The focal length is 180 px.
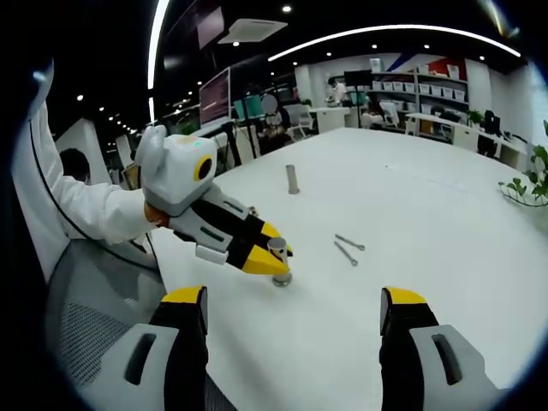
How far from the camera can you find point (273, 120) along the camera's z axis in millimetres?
2211

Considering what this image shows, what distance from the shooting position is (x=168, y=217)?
0.154 m

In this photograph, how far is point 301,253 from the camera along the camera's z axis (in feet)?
0.841

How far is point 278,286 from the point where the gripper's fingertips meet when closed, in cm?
9.6

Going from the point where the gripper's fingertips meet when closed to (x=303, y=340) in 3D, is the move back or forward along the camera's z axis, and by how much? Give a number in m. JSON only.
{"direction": "forward", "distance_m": 0.024}

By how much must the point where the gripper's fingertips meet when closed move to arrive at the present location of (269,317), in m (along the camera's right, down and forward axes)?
(-0.022, 0.059, 0.054)

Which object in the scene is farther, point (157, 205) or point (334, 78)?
point (334, 78)

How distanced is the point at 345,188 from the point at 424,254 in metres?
0.231

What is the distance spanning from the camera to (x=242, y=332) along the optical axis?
0.540ft

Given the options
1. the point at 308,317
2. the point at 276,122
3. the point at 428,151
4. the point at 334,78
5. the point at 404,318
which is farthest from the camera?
the point at 334,78

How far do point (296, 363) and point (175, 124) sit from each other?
552.3 cm

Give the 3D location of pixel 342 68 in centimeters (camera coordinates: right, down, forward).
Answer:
(173.6, -426.4, 402.4)

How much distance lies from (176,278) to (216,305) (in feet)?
0.324

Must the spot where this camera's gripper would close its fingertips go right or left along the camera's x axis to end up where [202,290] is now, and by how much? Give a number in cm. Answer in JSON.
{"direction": "left", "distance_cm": 7.2}

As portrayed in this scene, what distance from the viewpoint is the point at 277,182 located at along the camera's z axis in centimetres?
47.7

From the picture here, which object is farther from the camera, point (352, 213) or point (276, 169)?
point (276, 169)

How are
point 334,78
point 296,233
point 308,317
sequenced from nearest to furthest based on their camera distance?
1. point 308,317
2. point 296,233
3. point 334,78

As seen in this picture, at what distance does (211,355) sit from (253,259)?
4.97 inches

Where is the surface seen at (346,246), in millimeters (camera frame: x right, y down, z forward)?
(89, 52, 251)

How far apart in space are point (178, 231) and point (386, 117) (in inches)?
180.57

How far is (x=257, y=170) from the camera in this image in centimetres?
58.6

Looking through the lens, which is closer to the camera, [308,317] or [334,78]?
[308,317]

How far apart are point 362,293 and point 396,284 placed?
4.5 cm

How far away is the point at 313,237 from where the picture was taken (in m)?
0.280

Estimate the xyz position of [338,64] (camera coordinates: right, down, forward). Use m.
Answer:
(1.628, -4.424, 4.041)

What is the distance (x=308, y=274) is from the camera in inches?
8.77

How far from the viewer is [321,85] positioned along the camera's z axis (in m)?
4.715
